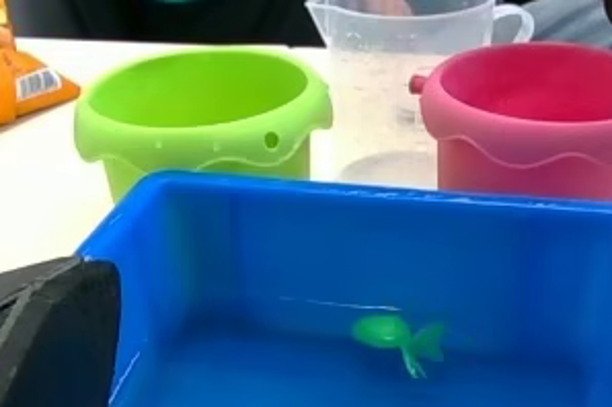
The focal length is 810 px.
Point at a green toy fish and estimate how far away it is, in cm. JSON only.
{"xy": [378, 329], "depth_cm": 31.7}
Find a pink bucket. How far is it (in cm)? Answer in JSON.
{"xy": [588, 142], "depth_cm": 31.4}
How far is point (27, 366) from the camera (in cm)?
6.6
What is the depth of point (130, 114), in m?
0.385
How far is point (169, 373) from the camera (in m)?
0.317
